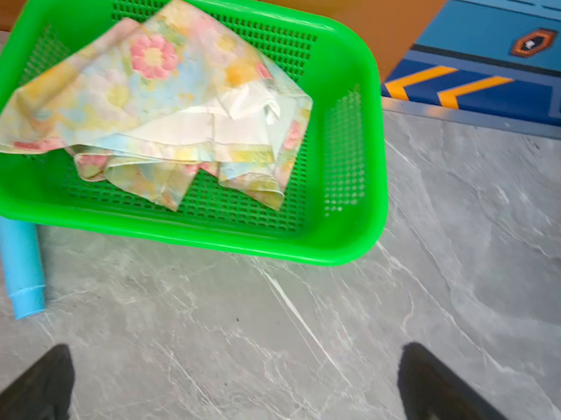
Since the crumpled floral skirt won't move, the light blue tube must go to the right in the image to meet it.
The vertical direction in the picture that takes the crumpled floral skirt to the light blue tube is down.
